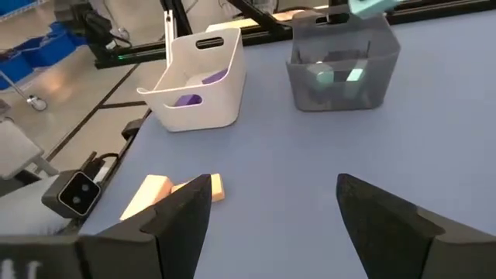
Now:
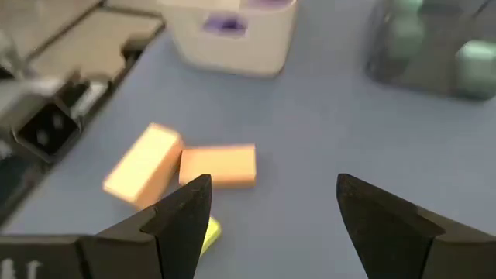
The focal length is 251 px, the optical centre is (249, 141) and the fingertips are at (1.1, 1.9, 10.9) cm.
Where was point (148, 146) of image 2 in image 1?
[147, 187]
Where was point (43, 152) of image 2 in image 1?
[77, 211]
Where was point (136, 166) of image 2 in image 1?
[140, 201]
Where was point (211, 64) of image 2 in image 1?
[186, 127]
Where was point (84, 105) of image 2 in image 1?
[101, 175]
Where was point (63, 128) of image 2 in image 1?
[88, 191]
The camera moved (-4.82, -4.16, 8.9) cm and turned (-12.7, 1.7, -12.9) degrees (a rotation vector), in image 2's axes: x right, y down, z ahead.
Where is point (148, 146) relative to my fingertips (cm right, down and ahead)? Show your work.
Same point in image 1: (147, 187)
Lens distortion: small
With the camera's turn undone = (147, 187) rotated by (12.7, -1.7, 12.9) degrees = (137, 107)
Disparity in y = 107 - 146 = -39 px
Pixels from centre = 107 - 141 = -34 px
Depth = (focal length × move down - pixels from centre × move ahead) / disparity = (251 × (-4.16) - (-34) × 8.9) / (-39) = (-1044.16 - (-302.6)) / (-39) = -741.56 / (-39) = 19.0 cm
Right of the camera = (x - centre x) × depth / focal length = (148 - 249) × 19.0 / 251 = -7.6 cm
Down from the camera = (y - centre y) × depth / focal length = (146 - 141) × 19.0 / 251 = 0.4 cm
From the fingertips = (right, down, depth) - fingertips = (-7.6, 0.4, 19.0) - (1.1, 1.9, 10.9) = (-8.7, -1.5, 8.1) cm
Between the fingers? no
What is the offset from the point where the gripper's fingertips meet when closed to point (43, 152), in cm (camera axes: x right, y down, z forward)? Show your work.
Same point in image 1: (77, 211)
Lens distortion: small
With the camera's turn undone = (77, 211) rotated by (12.7, -1.7, 12.9) degrees = (64, 114)
Disparity in y = 114 - 152 = -38 px
Pixels from centre = 114 - 141 = -27 px
Depth = (focal length × move down - pixels from centre × move ahead) / disparity = (251 × (-4.16) - (-27) × 8.9) / (-38) = (-1044.16 - (-240.3)) / (-38) = -803.86 / (-38) = 21.2 cm
Right of the camera ≈ -17.6 cm
Down from the camera ≈ 1.0 cm
From the fingertips = (right, down, depth) - fingertips = (-17.6, 1.0, 21.2) - (1.1, 1.9, 10.9) = (-18.7, -0.9, 10.3) cm
Between the fingers? no
